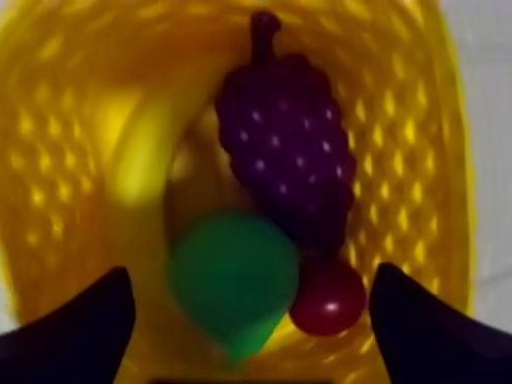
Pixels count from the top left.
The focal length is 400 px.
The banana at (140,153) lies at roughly 17.0 cm from the camera.
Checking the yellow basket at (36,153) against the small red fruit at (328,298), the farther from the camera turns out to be the small red fruit.
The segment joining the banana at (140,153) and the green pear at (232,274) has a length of 6.7 cm.
